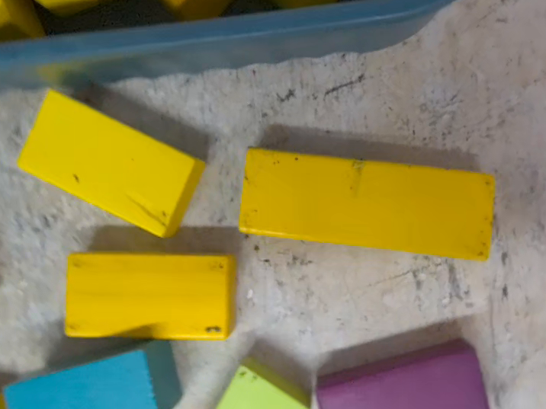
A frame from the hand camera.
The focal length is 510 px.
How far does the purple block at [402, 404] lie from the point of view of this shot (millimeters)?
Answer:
approximately 182 mm
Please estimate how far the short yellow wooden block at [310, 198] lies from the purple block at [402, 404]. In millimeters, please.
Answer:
approximately 76 mm
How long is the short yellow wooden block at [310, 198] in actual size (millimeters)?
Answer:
approximately 90 mm
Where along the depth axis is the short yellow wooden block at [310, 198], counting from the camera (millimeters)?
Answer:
approximately 185 mm
